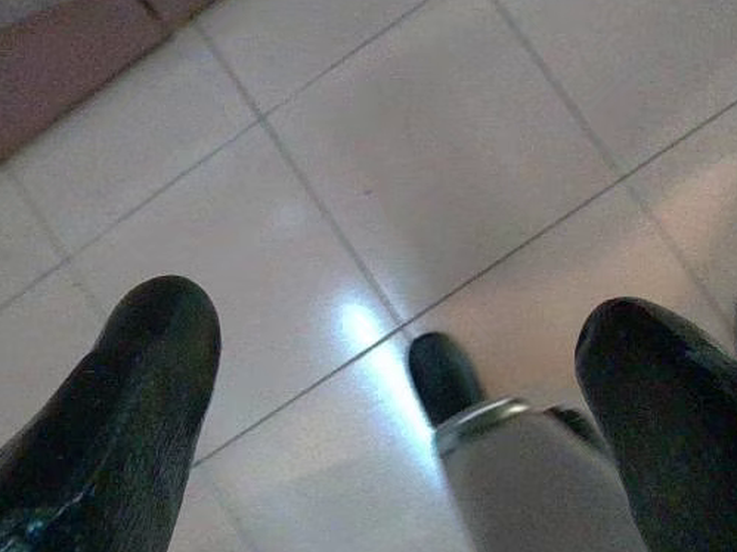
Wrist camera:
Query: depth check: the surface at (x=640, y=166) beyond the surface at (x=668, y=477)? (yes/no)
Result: yes
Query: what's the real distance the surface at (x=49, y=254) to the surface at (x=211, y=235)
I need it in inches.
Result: 8.2
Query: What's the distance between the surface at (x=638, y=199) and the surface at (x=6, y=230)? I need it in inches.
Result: 29.4
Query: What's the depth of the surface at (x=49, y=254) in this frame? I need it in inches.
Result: 28.3
